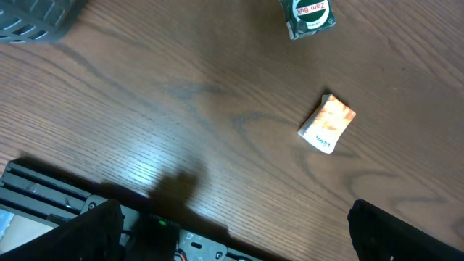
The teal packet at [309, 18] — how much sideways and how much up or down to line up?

Right 11 centimetres; up 7 centimetres

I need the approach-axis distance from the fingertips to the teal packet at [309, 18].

Approx. 29 centimetres

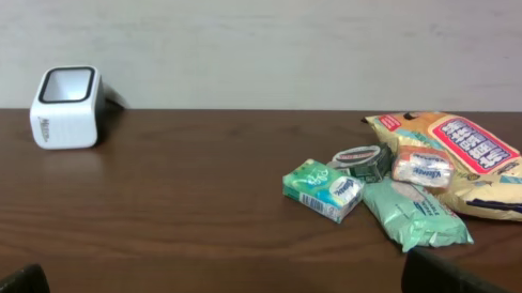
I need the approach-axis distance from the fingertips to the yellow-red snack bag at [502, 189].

Approx. 22 centimetres

